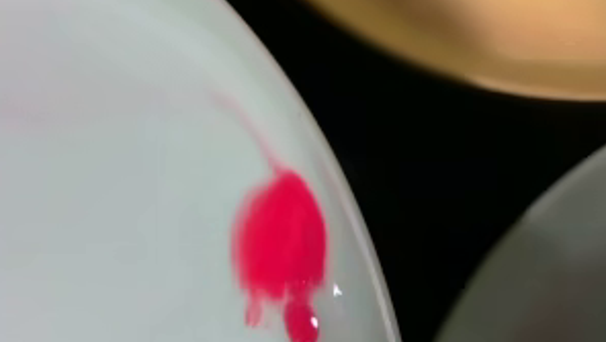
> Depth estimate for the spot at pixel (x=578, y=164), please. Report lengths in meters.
0.134 m
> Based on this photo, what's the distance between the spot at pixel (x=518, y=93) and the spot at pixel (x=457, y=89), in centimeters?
1.7 cm
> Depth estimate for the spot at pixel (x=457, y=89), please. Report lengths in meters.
0.144 m
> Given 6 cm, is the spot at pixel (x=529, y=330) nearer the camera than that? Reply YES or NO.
NO
